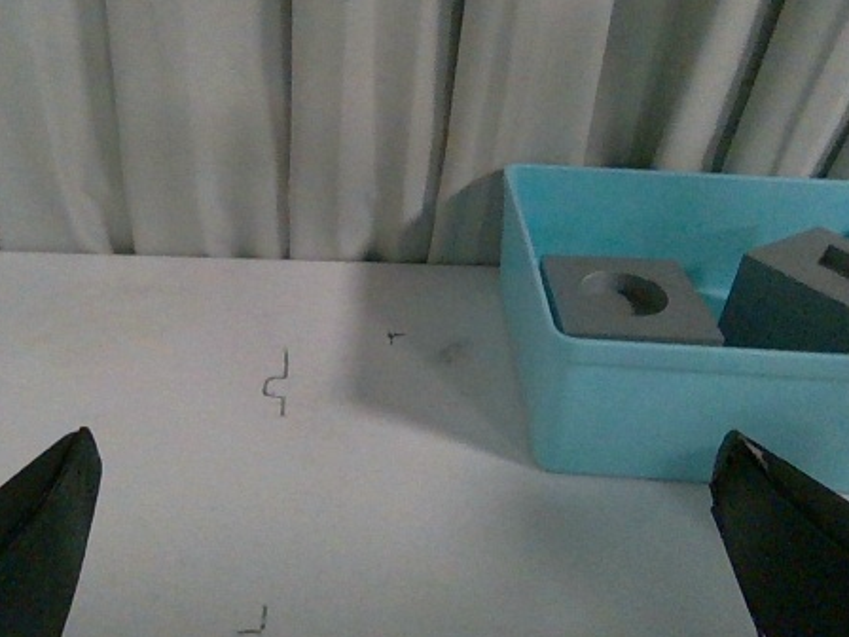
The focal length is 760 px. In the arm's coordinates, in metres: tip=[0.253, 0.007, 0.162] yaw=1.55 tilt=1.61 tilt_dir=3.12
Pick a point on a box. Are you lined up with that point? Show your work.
Box: at (632, 410)
Spot straight below the gripper: below the image
Gap right in the image ≈ 0.171 m
Gap up in the image ≈ 0.252 m
Image right, in the arm's axes = (cos(yaw), sin(yaw)) = (cos(1.55), sin(1.55)) = (0.021, 1.000)
Image up, in the arm's axes = (-sin(yaw), cos(yaw)) = (-1.000, 0.021)
Move = gap right · image right + gap up · image up = 0.171 · (0.021, 1.000) + 0.252 · (-1.000, 0.021) = (-0.248, 0.176) m
Goal = tip + move = (0.253, 0.007) + (-0.248, 0.176) = (0.005, 0.183) m
Distance to move = √((-0.248)² + 0.176²) = 0.304 m
Lined up (within 0.02 m)? 0.304 ≥ 0.02, so no
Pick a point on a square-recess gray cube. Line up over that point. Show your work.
Square-recess gray cube: at (601, 296)
Spot straight below the gripper: below the image
Gap right in the image ≈ 0.178 m
Gap up in the image ≈ 0.340 m
Image right, in the arm's axes = (cos(yaw), sin(yaw)) = (cos(1.55), sin(1.55)) = (0.021, 1.000)
Image up, in the arm's axes = (-sin(yaw), cos(yaw)) = (-1.000, 0.021)
Move = gap right · image right + gap up · image up = 0.178 · (0.021, 1.000) + 0.340 · (-1.000, 0.021) = (-0.336, 0.185) m
Goal = tip + move = (0.253, 0.007) + (-0.336, 0.185) = (-0.083, 0.192) m
Distance to move = √((-0.336)² + 0.185²) = 0.384 m
Lined up before moving (within 0.02 m)? 0.384 ≥ 0.02, so no
